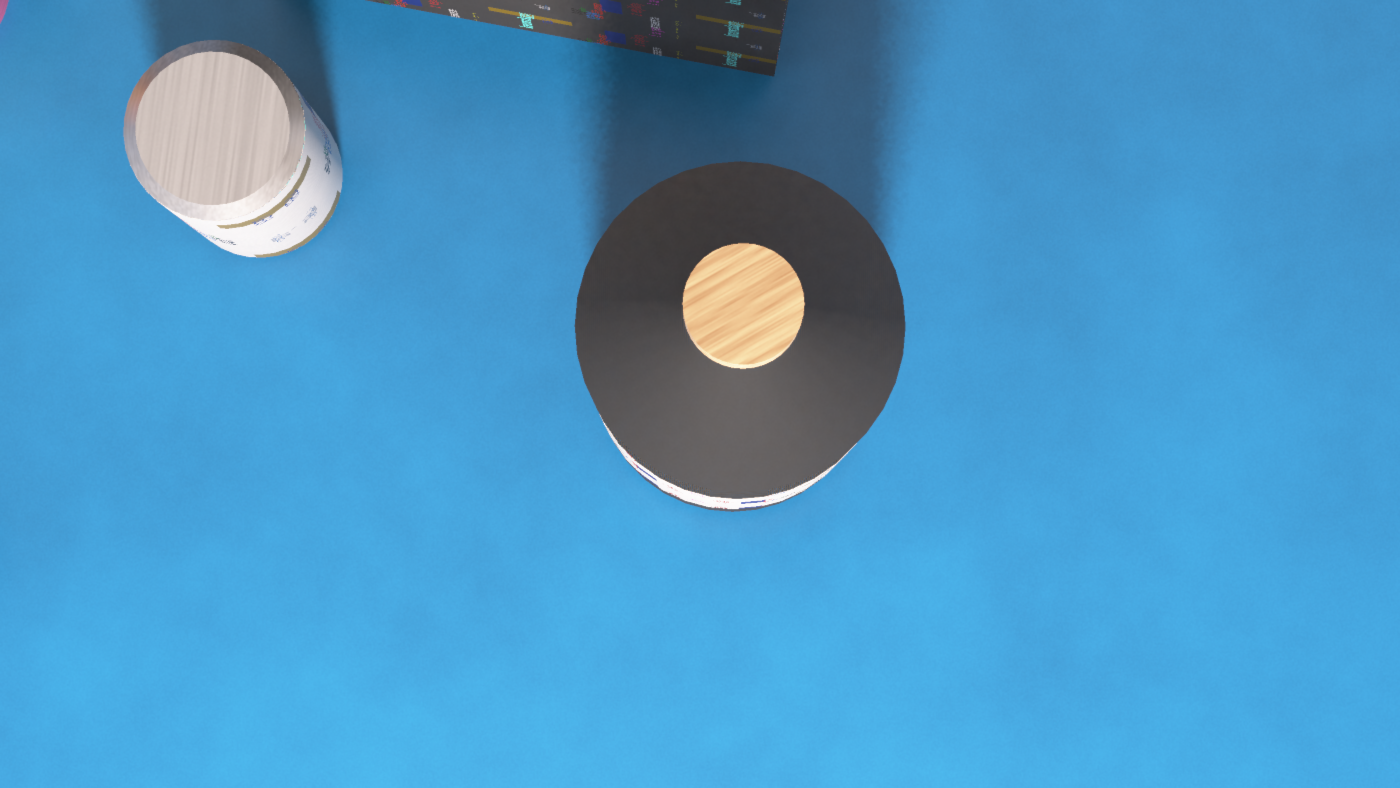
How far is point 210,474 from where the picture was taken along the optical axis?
130.4 centimetres

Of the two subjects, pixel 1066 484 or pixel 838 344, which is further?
pixel 1066 484

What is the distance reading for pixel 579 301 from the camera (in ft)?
3.52

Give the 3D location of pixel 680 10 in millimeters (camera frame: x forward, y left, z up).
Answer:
(1202, 6, 114)

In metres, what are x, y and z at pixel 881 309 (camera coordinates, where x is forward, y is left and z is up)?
(1.061, -0.048, 0.022)

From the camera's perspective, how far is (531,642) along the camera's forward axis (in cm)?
130.1

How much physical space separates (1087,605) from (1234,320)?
0.10 meters

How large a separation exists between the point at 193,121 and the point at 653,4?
0.14m

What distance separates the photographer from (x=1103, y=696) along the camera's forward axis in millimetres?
1300

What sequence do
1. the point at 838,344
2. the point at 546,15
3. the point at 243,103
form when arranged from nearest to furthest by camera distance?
the point at 838,344 < the point at 243,103 < the point at 546,15

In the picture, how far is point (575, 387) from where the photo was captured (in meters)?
1.30

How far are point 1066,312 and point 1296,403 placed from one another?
0.08 meters

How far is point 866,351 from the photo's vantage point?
1.05 metres

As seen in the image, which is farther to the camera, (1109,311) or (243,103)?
(1109,311)

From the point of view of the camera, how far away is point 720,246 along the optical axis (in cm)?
102.5

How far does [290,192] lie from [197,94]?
42 millimetres

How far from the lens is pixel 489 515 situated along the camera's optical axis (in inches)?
51.31
